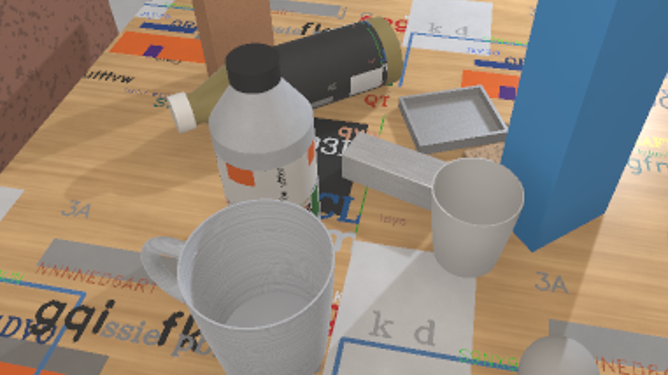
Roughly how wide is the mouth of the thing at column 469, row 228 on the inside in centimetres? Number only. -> 5.5
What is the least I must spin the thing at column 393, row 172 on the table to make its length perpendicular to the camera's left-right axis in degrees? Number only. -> 59
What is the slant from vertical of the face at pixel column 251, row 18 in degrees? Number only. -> 0
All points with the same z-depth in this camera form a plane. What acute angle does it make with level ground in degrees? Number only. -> 42
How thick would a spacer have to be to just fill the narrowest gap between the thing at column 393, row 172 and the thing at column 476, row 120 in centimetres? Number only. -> 2.0
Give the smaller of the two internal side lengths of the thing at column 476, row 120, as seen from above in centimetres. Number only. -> 5.6
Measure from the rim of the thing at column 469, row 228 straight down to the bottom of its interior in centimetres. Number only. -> 6.0
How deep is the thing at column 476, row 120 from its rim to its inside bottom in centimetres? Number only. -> 0.8
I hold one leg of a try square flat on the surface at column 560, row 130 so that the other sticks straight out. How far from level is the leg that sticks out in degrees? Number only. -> 0
